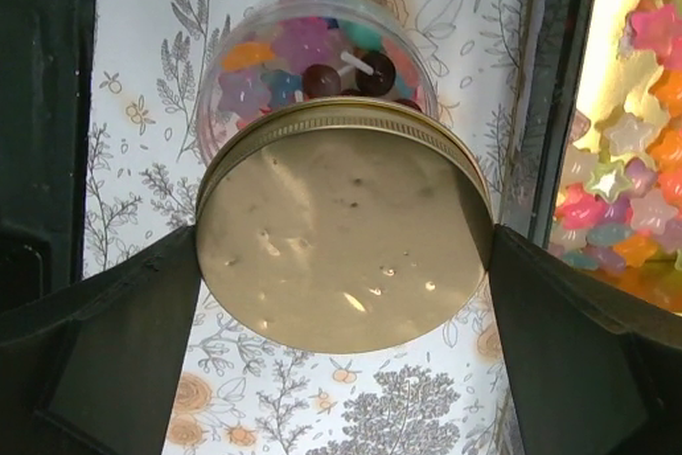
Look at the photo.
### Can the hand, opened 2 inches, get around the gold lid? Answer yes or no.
No.

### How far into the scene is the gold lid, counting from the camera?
5.2 inches.

